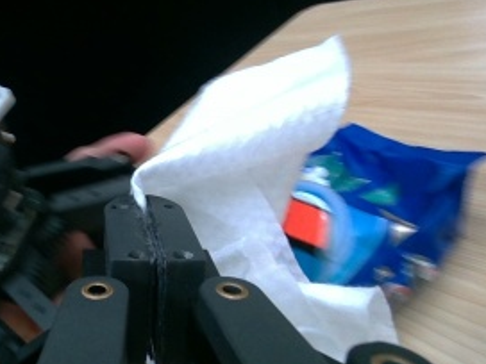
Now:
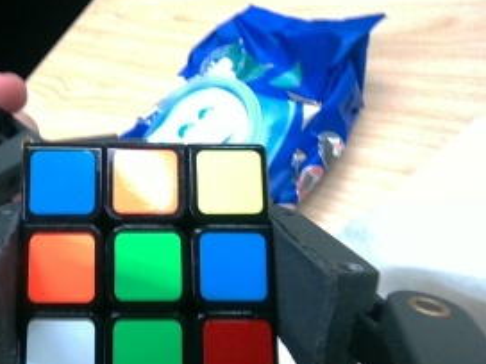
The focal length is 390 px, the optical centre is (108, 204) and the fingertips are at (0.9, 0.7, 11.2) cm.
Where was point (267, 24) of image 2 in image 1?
[366, 142]
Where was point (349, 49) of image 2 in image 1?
[450, 179]
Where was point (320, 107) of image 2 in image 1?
[415, 229]
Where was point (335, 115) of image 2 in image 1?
[428, 239]
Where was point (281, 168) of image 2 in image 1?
[363, 279]
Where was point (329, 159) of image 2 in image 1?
[419, 282]
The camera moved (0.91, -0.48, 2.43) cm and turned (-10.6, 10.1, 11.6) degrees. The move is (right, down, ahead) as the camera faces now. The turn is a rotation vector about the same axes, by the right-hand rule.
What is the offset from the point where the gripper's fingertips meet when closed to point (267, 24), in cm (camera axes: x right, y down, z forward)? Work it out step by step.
Match in image 1: (366, 142)
Lens distortion: small
With the camera's turn undone = (366, 142) rotated by (10.6, -10.1, -11.6) degrees = (265, 31)
Parallax in y = 31 − 24 = 7 px, too small to triangulate
Estimated depth ≈ 26.2 cm
Right of the camera ≈ 10.8 cm
Down from the camera ≈ -12.3 cm
From the fingertips = (right, down, depth) − fingertips = (10.8, -12.3, 26.2) − (0.9, 0.7, 11.2) = (9.9, -13.0, 15.0) cm
Between the fingers? no
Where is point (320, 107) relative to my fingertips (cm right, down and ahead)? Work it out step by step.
Match in image 1: (415, 229)
Lens distortion: small
With the camera's turn undone = (415, 229) rotated by (10.6, -10.1, -11.6) degrees = (313, 108)
Parallax in x = 313 − 320 = -7 px, too small to triangulate
Estimated depth ≈ 20.1 cm
Right of the camera ≈ 11.1 cm
Down from the camera ≈ -5.1 cm
From the fingertips = (right, down, depth) − fingertips = (11.1, -5.1, 20.1) − (0.9, 0.7, 11.2) = (10.2, -5.8, 8.9) cm
Between the fingers? no
